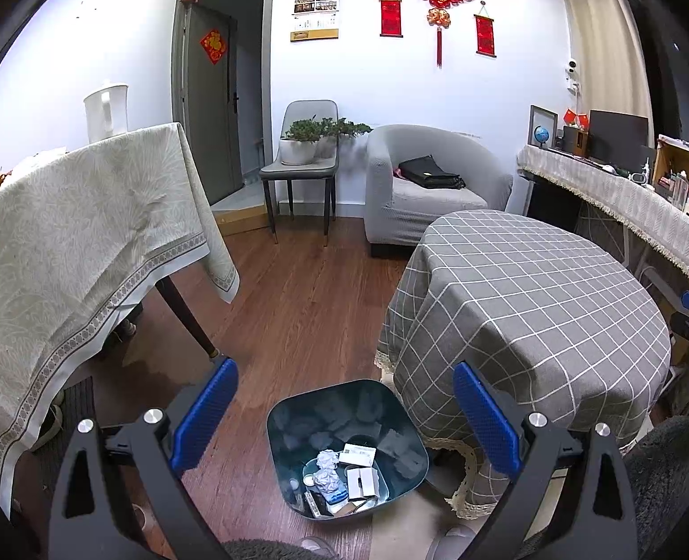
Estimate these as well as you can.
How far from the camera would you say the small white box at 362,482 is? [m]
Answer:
0.477 m
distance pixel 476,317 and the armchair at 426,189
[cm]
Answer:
115.9 cm
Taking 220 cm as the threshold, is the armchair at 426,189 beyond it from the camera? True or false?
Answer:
false
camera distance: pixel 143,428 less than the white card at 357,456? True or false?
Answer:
true
